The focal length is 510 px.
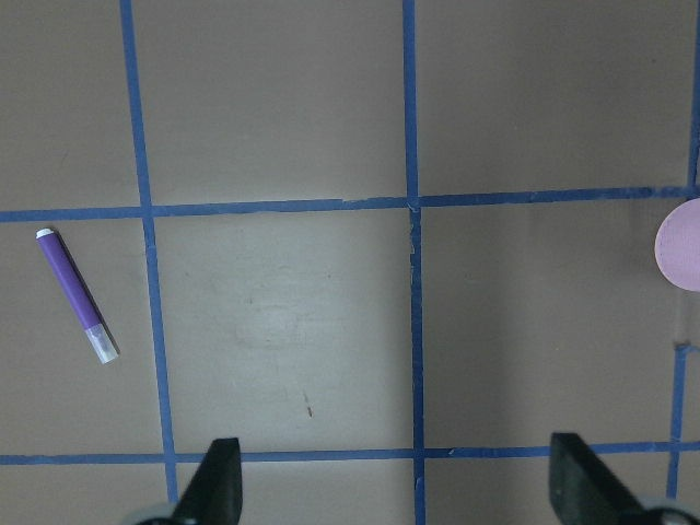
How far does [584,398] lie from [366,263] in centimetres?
24.0

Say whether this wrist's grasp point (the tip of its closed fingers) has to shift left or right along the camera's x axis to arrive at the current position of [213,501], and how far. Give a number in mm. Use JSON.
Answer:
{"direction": "left", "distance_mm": 44}

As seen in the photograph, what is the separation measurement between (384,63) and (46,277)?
36.4cm

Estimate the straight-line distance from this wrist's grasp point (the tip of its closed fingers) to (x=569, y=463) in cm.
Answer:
5.2

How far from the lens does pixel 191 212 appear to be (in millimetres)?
459

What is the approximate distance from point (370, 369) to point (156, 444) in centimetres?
22.2

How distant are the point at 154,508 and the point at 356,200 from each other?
0.365m

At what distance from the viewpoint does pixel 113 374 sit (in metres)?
0.485

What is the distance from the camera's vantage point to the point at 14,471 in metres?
0.504

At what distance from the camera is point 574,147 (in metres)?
0.439

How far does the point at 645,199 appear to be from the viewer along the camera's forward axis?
44.4 centimetres

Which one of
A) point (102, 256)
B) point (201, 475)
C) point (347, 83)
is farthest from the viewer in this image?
point (102, 256)

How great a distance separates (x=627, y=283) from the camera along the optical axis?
45.6cm

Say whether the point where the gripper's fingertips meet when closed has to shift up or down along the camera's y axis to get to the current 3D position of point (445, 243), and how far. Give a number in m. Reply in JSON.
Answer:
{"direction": "up", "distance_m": 0.076}

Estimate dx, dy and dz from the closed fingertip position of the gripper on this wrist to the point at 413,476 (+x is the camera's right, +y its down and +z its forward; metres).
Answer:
(0.047, 0.148, 0.331)

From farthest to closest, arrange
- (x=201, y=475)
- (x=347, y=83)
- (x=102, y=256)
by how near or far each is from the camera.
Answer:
(x=102, y=256) > (x=347, y=83) > (x=201, y=475)

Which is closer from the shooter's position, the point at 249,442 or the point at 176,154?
the point at 176,154

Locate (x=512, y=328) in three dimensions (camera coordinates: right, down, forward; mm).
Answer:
(146, 59, 466)

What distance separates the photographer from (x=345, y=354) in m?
0.475

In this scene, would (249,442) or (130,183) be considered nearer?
(130,183)

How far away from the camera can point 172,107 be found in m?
0.445

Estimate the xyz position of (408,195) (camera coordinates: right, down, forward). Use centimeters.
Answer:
(4.9, -6.2, 45.0)

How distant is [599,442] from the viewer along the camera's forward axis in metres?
0.480

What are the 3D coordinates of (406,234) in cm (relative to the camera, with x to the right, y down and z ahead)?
(4.8, -2.7, 45.6)

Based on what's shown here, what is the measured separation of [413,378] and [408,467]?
9.0cm

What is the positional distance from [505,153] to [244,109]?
0.231m
